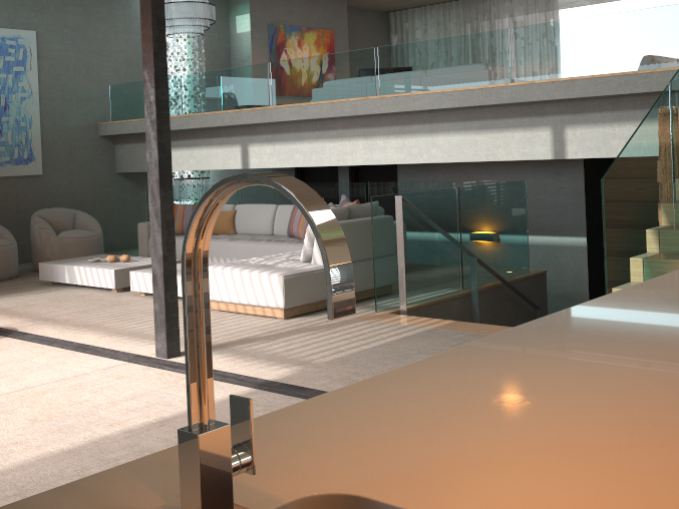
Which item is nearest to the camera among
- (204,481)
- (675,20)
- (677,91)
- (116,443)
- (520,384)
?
(204,481)

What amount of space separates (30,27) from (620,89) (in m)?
8.16

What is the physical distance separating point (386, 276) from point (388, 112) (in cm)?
263

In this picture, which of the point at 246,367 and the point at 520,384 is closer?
the point at 520,384

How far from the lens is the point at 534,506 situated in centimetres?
118

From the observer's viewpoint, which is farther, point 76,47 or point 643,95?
point 76,47

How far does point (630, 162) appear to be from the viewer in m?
6.26

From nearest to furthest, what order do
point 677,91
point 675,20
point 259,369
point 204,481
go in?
point 204,481, point 259,369, point 677,91, point 675,20

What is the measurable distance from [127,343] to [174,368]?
3.24ft

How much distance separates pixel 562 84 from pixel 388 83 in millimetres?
2167

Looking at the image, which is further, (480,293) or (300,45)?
(300,45)

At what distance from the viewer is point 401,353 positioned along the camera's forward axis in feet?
19.9

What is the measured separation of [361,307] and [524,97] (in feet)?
8.73

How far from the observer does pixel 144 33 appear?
5.88 meters

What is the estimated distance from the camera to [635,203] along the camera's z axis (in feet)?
20.8

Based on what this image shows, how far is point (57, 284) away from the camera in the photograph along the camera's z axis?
10.0 metres

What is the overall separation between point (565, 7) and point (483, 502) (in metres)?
19.5

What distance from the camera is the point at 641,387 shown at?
172 centimetres

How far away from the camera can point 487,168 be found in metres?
11.2

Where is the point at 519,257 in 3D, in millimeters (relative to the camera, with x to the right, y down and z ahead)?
(1875, 15, 9497)

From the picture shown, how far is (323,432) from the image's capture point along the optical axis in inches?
59.1

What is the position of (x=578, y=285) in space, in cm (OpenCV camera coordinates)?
(278, 34, 1066)

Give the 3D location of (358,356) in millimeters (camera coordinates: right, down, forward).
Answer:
(122, 670, 6021)
